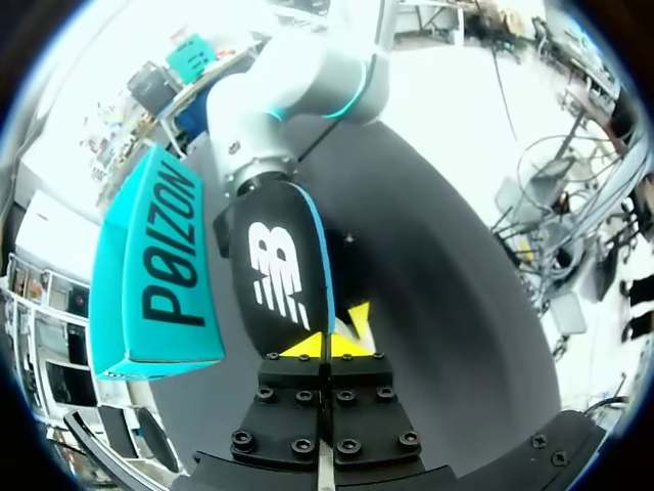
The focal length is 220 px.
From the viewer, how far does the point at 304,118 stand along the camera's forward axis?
391mm

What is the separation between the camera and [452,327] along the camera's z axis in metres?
0.197

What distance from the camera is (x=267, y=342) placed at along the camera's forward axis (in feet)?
0.423

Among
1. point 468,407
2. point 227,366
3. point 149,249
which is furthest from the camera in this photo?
point 227,366

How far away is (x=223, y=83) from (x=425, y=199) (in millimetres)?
320

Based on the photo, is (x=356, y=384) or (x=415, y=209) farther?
(x=415, y=209)

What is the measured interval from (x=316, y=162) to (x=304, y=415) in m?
0.340

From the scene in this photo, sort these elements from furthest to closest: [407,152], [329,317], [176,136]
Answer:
[176,136]
[407,152]
[329,317]

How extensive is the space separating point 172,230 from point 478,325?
44.0 centimetres

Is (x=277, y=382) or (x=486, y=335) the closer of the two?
(x=277, y=382)

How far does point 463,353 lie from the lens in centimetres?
18.2

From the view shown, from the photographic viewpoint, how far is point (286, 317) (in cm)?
12.4

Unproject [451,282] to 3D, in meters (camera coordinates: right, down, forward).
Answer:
(0.138, 0.036, 0.213)

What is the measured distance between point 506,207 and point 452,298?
860 mm

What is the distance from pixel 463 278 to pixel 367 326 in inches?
4.82

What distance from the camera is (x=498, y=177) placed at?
86.1cm

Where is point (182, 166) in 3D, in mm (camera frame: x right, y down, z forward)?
(-316, -184, 364)

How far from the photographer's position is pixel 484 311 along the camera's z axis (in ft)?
0.621

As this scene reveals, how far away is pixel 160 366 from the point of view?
17.3 cm

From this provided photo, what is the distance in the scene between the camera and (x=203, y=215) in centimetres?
38.2

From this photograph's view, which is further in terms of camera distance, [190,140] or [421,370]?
[190,140]

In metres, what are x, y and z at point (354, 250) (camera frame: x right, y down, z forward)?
(0.032, -0.001, 0.262)

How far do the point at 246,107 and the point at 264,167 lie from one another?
0.296 feet
